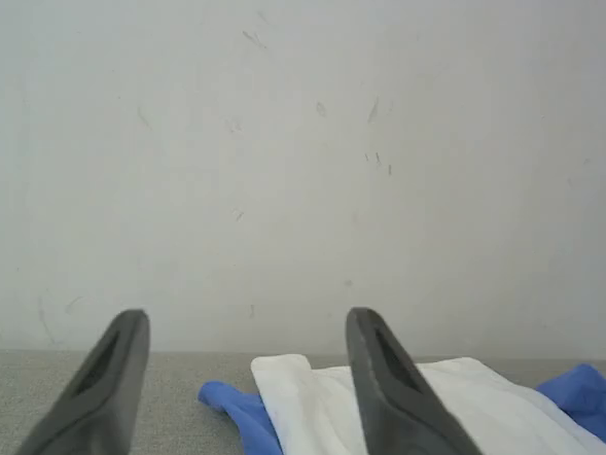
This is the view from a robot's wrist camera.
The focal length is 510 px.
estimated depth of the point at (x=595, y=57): 65.7 cm.
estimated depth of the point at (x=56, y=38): 51.0 cm.
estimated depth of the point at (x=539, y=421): 44.6 cm.
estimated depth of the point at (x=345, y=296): 67.6 cm.
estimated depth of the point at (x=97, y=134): 54.6 cm.
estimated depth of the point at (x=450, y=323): 72.9 cm.
